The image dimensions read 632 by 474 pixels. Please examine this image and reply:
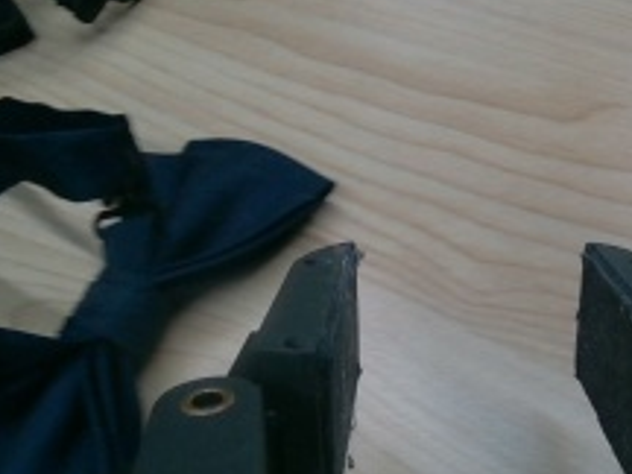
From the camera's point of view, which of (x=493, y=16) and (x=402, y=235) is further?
(x=493, y=16)

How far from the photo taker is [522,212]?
157mm

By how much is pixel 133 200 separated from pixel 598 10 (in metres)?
0.15

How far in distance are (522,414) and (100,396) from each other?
0.09 m

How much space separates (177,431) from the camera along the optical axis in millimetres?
67

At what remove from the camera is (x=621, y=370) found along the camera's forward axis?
0.08m

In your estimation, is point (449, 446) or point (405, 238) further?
point (405, 238)

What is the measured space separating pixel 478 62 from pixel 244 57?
7.6 cm

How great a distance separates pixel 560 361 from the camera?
13.1cm

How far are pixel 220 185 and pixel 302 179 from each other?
0.02 meters

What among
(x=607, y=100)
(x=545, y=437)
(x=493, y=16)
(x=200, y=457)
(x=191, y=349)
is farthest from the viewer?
(x=493, y=16)

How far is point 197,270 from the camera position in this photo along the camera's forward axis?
0.506 ft

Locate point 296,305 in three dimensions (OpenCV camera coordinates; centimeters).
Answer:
(-0.2, 0.9, 8.5)

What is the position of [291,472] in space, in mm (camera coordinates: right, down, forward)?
(-3, 28, 76)

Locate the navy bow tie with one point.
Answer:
(80,308)

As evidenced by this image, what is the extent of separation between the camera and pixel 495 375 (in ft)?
0.43

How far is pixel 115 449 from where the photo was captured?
0.13 metres

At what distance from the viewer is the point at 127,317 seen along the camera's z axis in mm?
148
